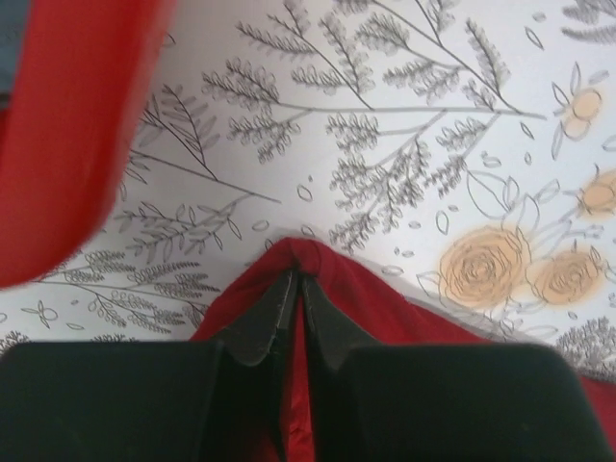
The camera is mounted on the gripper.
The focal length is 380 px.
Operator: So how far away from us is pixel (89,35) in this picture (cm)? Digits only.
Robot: 4.8
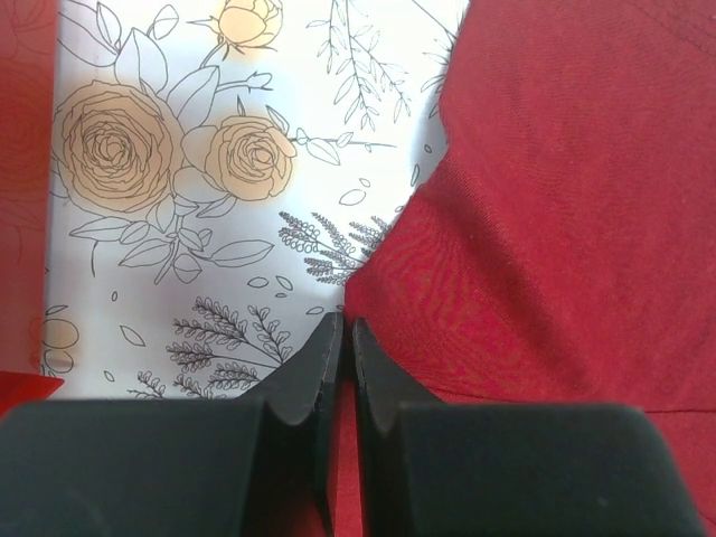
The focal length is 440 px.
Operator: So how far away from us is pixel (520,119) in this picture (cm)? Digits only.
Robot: 13.7
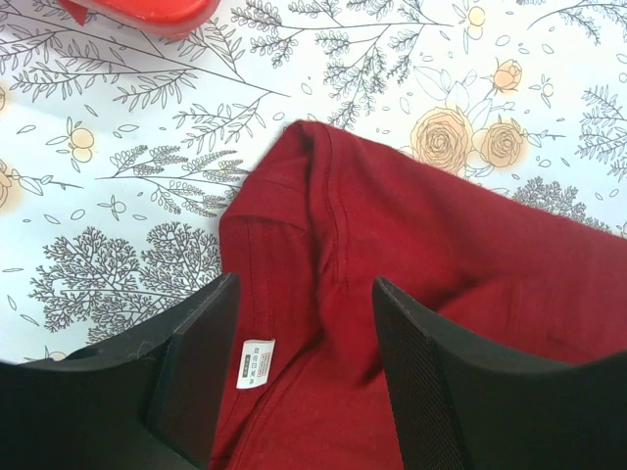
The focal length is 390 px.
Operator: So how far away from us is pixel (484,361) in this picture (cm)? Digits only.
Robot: 7.0
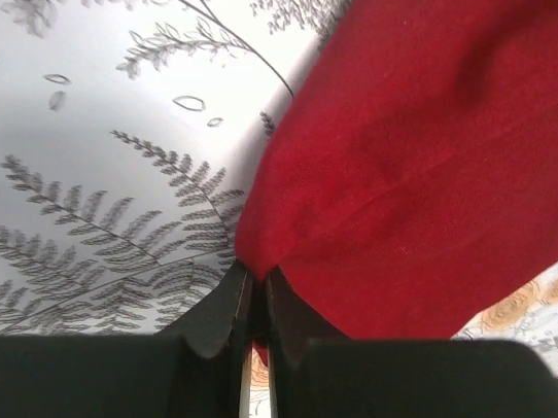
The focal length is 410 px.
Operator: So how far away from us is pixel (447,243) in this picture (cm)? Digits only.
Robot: 16.4
